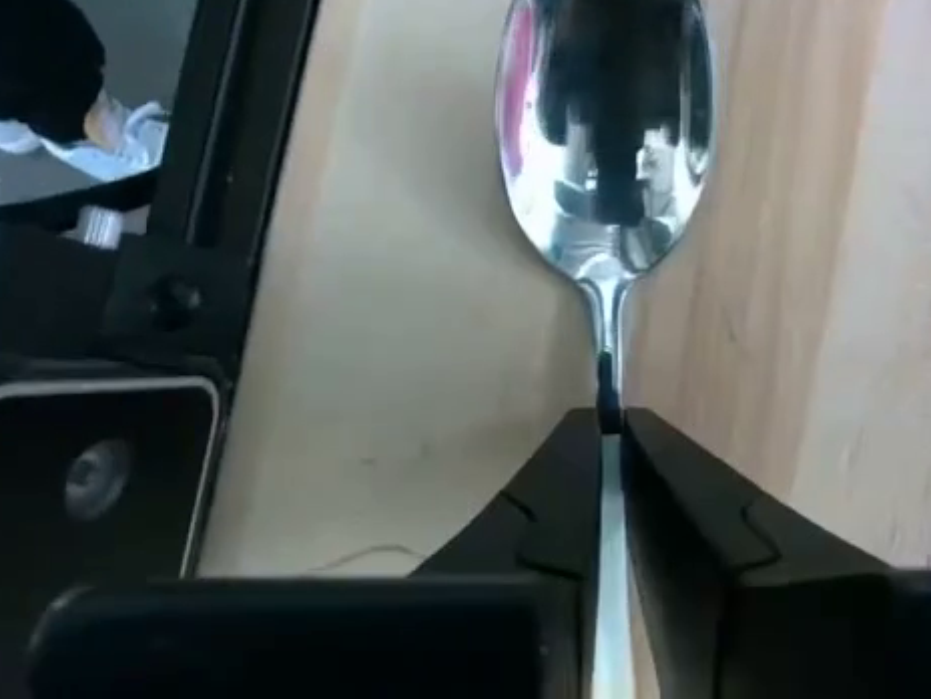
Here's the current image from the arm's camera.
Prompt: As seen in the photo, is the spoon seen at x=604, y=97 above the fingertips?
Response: Yes.

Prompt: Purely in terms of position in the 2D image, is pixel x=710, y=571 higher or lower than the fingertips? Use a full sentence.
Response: Pixel x=710, y=571 is lower in the 2D image.

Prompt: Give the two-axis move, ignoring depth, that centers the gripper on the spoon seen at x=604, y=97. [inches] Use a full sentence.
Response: Lining the jaws up with the spoon seen at x=604, y=97 requires a translation of 0.1 in left and 2.1 in up.

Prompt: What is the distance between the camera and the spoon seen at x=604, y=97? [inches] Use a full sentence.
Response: By my estimate, the spoon seen at x=604, y=97 is 3.9 in from the camera.

